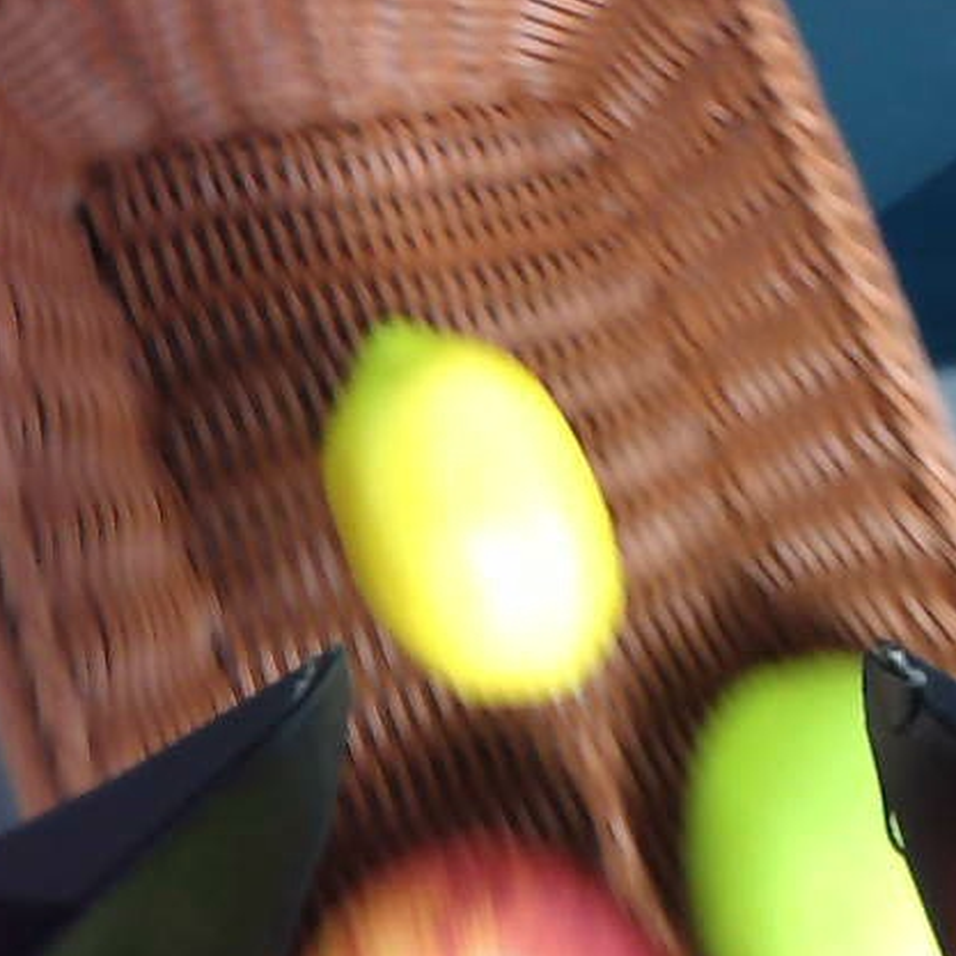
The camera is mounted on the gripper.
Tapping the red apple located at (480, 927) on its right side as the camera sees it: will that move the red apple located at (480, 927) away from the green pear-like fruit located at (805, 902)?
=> yes
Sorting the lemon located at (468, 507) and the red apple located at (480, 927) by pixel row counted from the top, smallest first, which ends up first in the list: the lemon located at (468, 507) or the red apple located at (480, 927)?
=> the lemon
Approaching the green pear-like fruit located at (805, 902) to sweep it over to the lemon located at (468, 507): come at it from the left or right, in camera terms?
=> right
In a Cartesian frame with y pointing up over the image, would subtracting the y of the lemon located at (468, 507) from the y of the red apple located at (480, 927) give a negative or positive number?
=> negative
